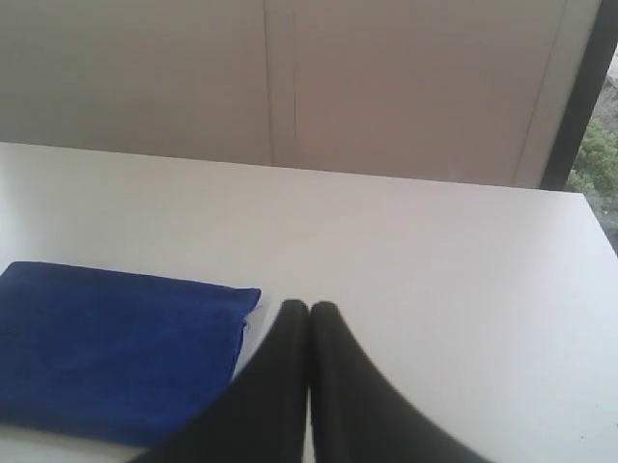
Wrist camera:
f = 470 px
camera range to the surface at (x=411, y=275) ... 21.8 inches
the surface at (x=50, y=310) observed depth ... 19.9 inches
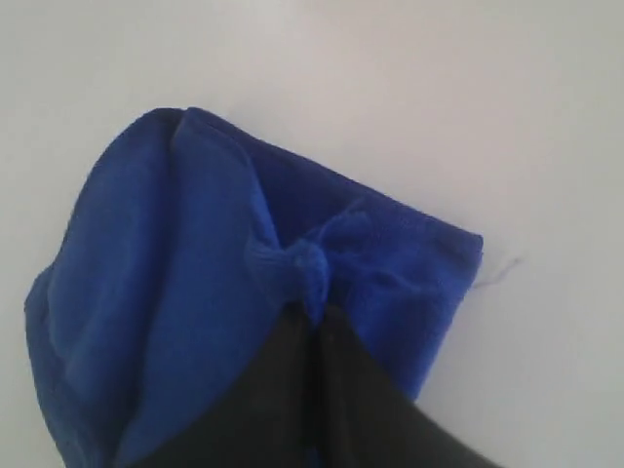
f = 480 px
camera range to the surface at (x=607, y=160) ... 6.9 inches
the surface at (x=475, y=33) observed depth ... 8.1 inches
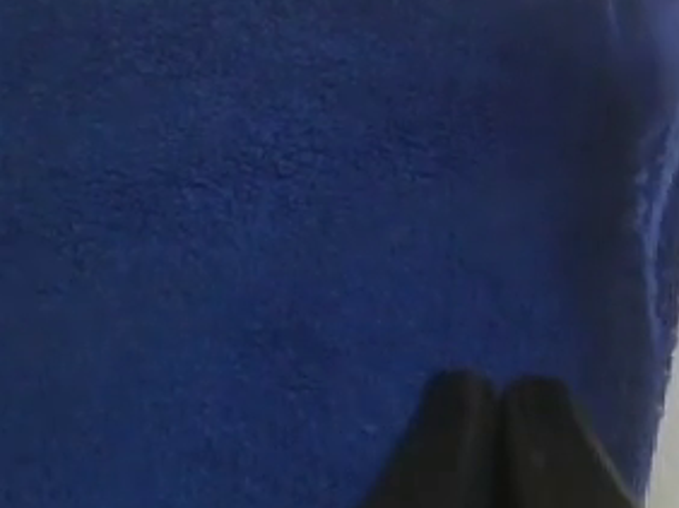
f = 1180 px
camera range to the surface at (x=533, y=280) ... 6.3 inches
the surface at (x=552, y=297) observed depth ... 6.3 inches
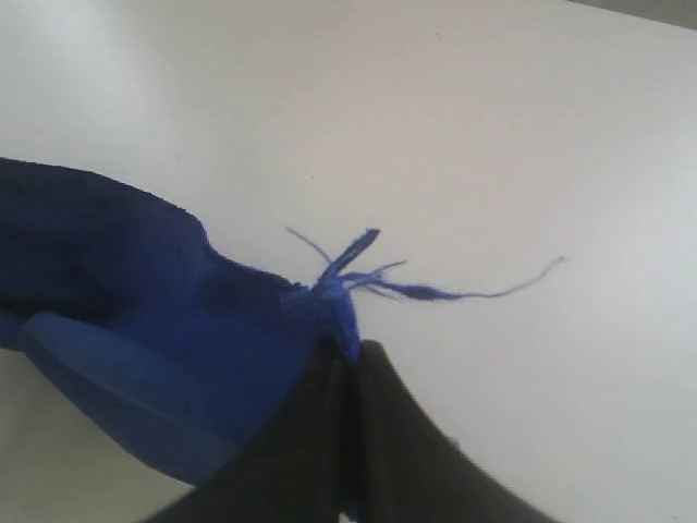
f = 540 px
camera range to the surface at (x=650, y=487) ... 14.9 inches
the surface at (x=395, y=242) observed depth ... 18.5 inches
